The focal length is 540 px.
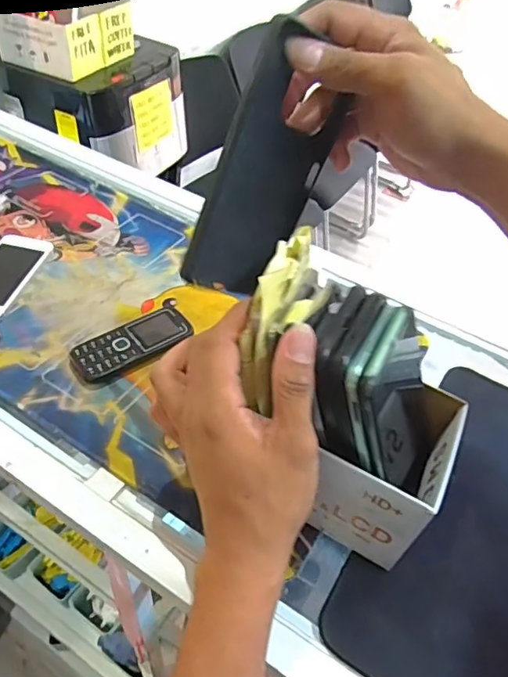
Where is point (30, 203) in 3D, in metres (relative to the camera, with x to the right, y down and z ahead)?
(-0.273, -0.165, 0.654)

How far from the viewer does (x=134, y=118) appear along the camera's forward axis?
3.599 feet

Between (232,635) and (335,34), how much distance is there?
0.345 m

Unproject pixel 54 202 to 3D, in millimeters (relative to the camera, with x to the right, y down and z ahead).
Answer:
(-246, -168, 662)

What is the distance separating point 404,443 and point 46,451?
0.910 feet

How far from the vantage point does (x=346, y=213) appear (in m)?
2.497

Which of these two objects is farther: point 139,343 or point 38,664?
point 38,664

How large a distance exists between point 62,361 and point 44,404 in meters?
0.047

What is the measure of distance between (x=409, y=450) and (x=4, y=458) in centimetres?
31.0

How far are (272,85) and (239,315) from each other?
0.138 meters

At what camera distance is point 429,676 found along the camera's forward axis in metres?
0.338

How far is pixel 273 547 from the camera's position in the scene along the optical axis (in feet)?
0.969

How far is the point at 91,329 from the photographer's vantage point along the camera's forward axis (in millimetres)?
516

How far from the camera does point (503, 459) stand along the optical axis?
44.7cm

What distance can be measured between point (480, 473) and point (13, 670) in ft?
3.966

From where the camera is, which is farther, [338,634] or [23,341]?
[23,341]

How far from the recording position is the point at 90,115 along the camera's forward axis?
3.385 ft

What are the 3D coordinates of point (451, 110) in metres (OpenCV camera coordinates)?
(0.110, -0.127, 0.301)

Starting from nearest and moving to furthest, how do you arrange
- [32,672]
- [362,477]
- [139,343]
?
1. [362,477]
2. [139,343]
3. [32,672]

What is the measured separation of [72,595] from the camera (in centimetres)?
99.4

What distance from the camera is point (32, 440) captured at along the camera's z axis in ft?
1.416

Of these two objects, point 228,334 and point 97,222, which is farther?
point 97,222

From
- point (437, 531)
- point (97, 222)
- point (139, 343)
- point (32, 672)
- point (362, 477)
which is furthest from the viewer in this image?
point (32, 672)
